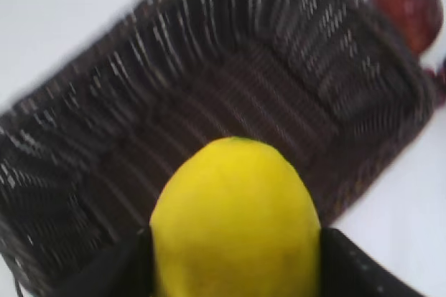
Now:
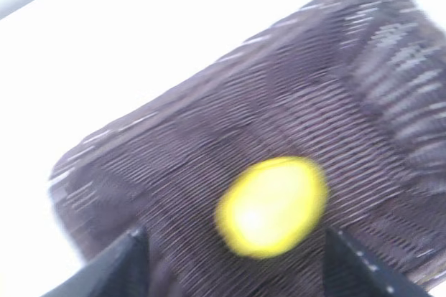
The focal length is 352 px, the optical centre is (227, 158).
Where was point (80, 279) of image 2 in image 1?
on the gripper
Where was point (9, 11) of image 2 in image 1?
out of view
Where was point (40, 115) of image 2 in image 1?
out of view
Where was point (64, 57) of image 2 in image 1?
out of view
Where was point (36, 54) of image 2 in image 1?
out of view
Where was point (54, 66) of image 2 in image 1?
out of view
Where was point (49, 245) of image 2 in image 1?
out of view
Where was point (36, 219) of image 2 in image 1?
out of view
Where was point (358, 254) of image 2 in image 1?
on the gripper
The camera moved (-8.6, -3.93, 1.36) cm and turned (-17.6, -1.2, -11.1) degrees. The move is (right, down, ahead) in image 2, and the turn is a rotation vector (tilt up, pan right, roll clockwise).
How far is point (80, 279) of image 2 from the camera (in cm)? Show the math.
Match in image 1: it moves with the camera, so can't triangulate
Estimated depth: about 8.4 cm
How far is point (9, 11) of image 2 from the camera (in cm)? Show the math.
Match in image 1: out of view, so can't triangulate
Estimated depth: about 33.4 cm
